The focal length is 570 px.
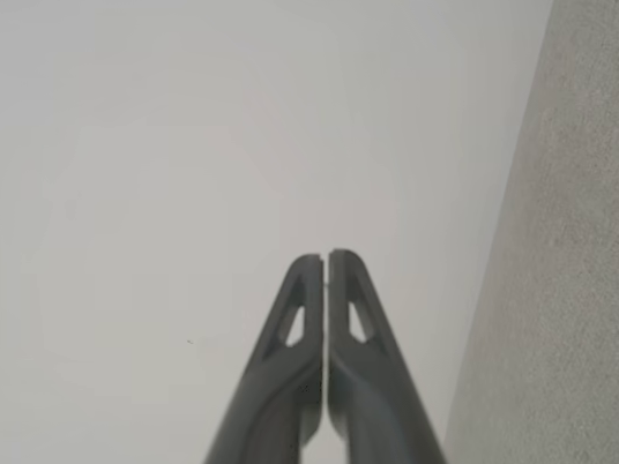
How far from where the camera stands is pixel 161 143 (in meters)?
0.614

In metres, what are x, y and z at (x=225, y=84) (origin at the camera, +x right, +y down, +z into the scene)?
(-0.086, -0.152, 0.579)

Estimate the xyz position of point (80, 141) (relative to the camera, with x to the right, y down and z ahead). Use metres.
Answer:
(-0.245, -0.098, 0.607)

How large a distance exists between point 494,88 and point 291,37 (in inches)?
8.55

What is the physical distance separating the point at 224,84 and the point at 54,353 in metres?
0.448

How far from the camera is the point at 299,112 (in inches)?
23.55

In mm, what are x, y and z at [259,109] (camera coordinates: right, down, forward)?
(-53, -131, 596)

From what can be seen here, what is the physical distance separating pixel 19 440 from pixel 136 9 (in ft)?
2.225

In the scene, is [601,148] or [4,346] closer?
[601,148]

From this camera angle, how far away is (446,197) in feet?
2.160

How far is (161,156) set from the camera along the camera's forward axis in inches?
24.49

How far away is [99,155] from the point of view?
618mm

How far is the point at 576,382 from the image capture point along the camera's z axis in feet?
0.994

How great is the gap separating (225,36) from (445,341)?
48.8 cm

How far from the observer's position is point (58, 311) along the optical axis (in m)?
0.739

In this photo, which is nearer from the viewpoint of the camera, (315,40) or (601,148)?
(601,148)

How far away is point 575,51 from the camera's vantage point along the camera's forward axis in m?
0.312

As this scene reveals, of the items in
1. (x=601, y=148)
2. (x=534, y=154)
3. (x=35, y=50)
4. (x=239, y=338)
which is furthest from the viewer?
(x=239, y=338)

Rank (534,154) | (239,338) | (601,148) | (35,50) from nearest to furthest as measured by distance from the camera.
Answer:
(601,148) → (534,154) → (35,50) → (239,338)

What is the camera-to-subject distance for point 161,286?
0.725 meters

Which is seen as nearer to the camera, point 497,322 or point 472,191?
point 497,322

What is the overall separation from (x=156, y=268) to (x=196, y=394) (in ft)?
0.737

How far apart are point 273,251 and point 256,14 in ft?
0.931
